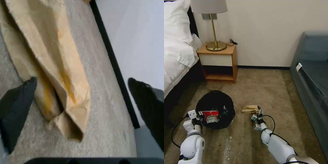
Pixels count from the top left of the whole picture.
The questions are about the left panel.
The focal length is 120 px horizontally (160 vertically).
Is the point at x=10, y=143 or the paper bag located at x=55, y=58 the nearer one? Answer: The point at x=10, y=143.
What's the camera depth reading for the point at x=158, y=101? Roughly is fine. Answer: Approximately 0.09 m.
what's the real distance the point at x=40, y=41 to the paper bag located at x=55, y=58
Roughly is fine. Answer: Approximately 0.03 m.
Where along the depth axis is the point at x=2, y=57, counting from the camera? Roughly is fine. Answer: Approximately 0.15 m.
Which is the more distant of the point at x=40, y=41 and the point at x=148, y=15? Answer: The point at x=148, y=15.
